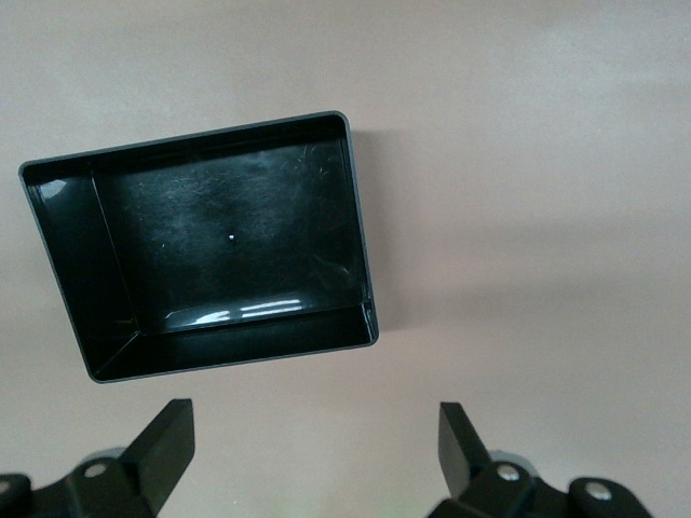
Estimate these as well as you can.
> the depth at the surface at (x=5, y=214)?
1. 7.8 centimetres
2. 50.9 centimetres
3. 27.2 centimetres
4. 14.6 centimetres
2
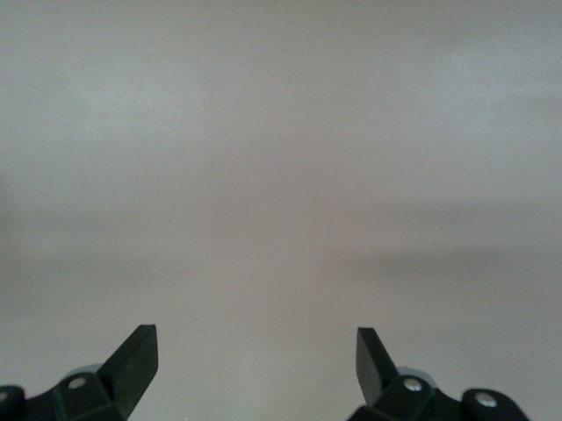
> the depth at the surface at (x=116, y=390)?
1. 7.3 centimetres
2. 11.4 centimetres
2
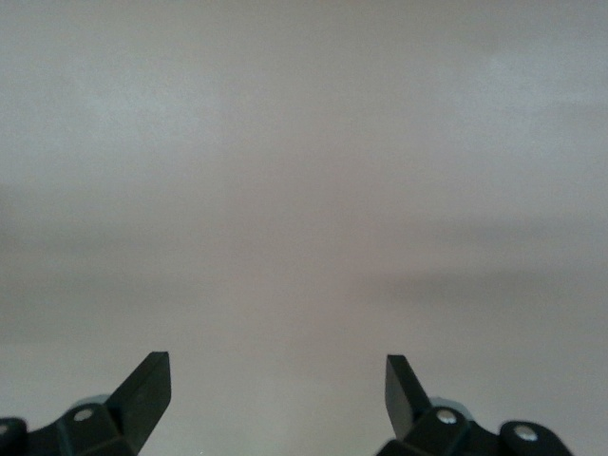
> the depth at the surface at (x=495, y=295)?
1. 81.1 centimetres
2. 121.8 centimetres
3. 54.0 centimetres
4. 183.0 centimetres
3
